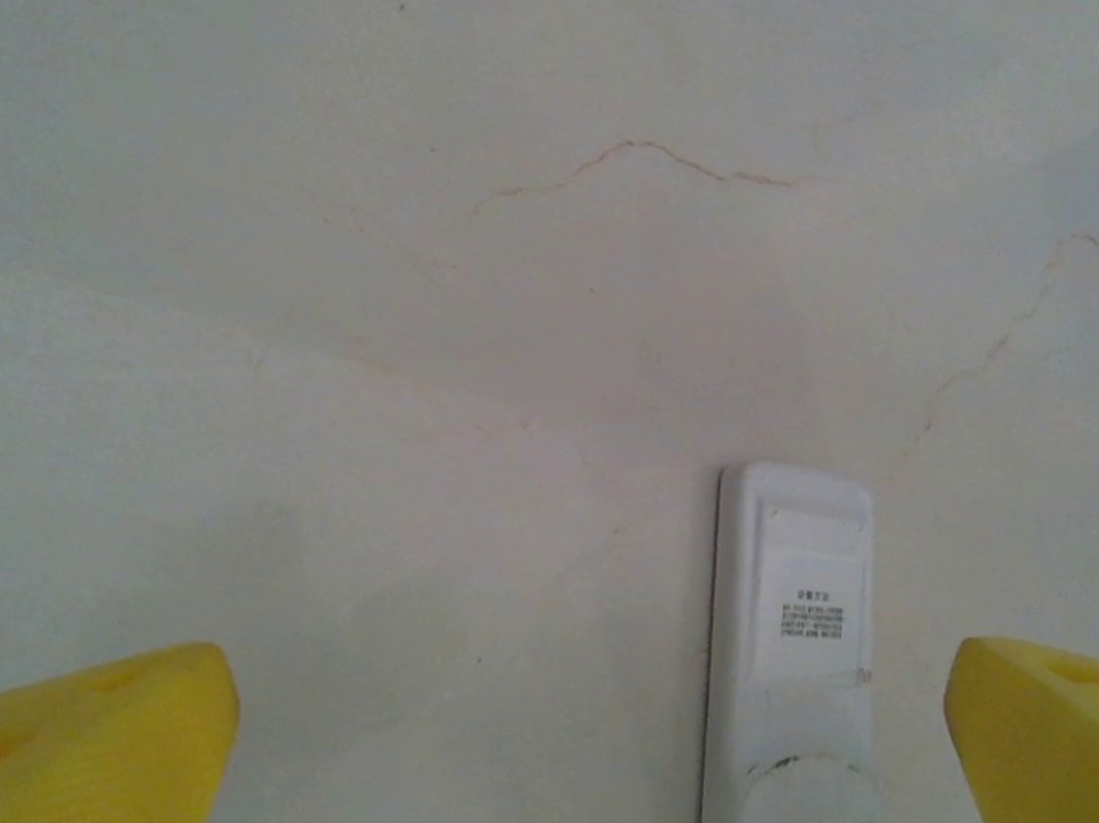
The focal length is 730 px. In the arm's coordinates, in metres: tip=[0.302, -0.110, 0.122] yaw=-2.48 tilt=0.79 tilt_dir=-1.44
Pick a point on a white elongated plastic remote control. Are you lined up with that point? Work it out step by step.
White elongated plastic remote control: pixel (791, 781)
Going straight down, the gripper lands at: (405, 623)
Gap right in the picture ~ 0.109 m
Gap up in the picture ~ -0.048 m
Picture right, in the arm's axes = (cos(yaw), sin(yaw)) = (cos(-2.48), sin(-2.48)) = (-0.789, -0.614)
Picture up, in the arm's axes = (-sin(yaw), cos(yaw)) = (0.614, -0.789)
Move = gap right * picture right + gap up * picture up = 0.109 * (-0.789, -0.614) + (-0.048) * (0.614, -0.789) = (-0.115, -0.029) m
New position = tip + move = (0.302, -0.110) + (-0.115, -0.029) = (0.187, -0.139) m
Distance to move = sqrt((-0.115)**2 + (-0.029)**2) = 0.119 m
Lined up (within 0.02 m)? 0.119 >= 0.02, so no
